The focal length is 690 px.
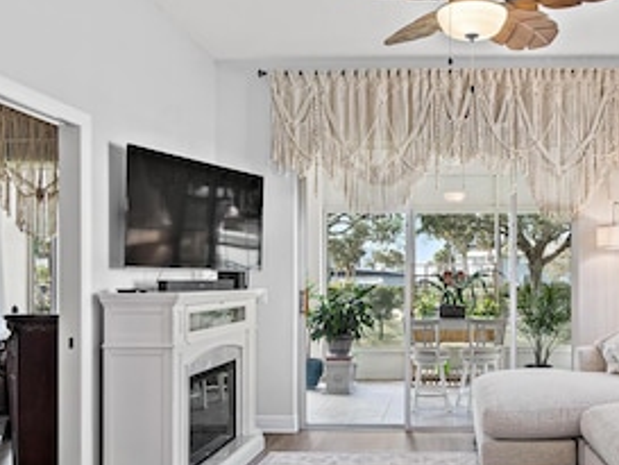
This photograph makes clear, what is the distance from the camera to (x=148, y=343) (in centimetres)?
367

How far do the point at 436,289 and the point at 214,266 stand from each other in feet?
5.98

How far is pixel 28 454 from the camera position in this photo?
3.83 meters

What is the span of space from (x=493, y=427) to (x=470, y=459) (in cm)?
86

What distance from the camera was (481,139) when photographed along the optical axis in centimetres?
504

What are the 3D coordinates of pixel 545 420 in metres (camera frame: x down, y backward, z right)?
(0.97, -3.34, 1.21)

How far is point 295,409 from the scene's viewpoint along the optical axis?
5.25 meters

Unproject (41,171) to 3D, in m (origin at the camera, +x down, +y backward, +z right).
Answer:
(-0.43, -6.06, -2.02)

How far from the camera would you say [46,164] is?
6.02 m

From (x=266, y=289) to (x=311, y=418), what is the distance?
3.93ft

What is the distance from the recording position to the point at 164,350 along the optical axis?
3.65 meters

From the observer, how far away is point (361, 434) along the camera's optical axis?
16.6 feet

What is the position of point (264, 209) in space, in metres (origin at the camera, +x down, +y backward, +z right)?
(-0.15, -5.36, -0.29)

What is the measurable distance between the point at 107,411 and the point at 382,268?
2667mm

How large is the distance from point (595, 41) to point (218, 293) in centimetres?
300

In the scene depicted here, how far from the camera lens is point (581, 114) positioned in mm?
4917

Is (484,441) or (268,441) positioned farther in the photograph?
(268,441)

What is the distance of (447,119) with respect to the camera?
16.7 ft

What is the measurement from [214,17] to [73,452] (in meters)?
2.73
